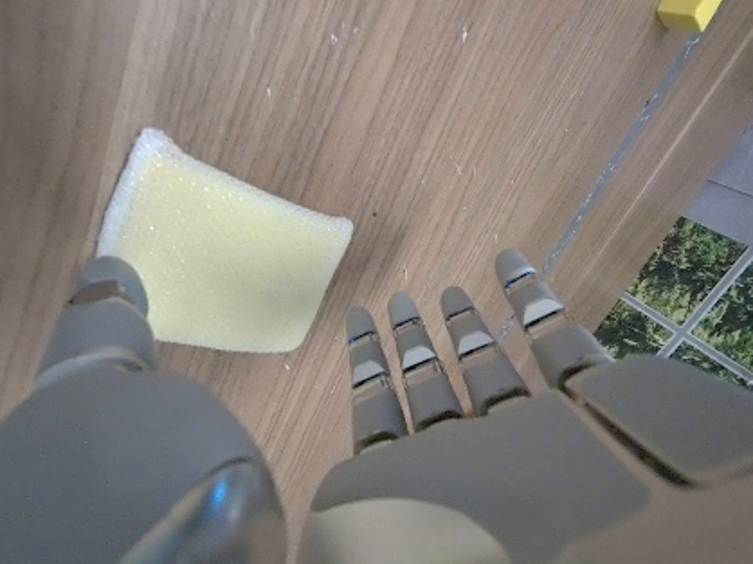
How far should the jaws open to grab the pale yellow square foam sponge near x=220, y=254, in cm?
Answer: About 10.8 centimetres
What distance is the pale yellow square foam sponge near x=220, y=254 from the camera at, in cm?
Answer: About 17.9 centimetres
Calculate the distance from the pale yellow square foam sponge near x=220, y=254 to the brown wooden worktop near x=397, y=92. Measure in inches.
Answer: About 4.4 inches
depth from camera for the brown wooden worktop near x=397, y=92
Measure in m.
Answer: About 0.194 metres
